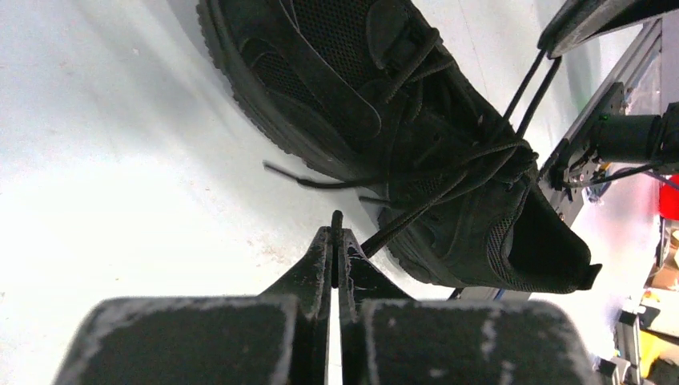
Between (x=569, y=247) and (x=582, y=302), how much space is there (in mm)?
439

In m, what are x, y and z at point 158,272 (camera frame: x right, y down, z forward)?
(-0.092, 0.039, 0.171)

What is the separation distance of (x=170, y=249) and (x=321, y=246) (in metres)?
0.099

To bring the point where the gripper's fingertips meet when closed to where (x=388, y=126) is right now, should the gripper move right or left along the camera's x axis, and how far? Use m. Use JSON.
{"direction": "right", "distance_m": 0.023}

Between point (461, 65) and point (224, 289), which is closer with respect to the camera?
point (224, 289)

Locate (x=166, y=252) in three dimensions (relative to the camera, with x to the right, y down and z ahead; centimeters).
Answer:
(-8.8, 3.0, 17.2)

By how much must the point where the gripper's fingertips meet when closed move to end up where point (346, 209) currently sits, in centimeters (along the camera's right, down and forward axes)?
(0.5, -0.6, 8.8)

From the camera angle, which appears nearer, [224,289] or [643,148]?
[224,289]

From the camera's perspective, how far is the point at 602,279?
60.3 centimetres

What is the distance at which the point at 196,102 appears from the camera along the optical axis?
0.559 feet

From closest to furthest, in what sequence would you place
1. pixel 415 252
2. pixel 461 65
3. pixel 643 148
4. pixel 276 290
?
pixel 276 290, pixel 415 252, pixel 461 65, pixel 643 148

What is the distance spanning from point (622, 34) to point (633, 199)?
31.7cm

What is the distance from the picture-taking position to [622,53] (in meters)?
0.509

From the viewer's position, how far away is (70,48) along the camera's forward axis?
139 mm

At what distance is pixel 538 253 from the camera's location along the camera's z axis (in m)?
0.235

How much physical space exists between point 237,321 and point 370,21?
13.6 centimetres

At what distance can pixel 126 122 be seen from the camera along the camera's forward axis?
0.154m

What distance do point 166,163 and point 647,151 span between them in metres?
0.521

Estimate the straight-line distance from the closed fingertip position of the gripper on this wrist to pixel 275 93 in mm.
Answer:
69

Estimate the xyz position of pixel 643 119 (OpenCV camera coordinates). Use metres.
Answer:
(0.375, -0.092, 0.424)

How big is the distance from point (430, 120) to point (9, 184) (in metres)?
0.174

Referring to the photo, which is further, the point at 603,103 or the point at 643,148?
the point at 603,103

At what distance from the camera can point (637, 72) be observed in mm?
555

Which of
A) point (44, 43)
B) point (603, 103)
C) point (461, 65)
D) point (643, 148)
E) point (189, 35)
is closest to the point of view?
point (44, 43)

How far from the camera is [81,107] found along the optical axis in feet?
0.471

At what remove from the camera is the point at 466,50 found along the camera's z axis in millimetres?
291

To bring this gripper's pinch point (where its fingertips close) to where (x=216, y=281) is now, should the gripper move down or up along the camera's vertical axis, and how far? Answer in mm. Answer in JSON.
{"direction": "down", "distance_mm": 31}
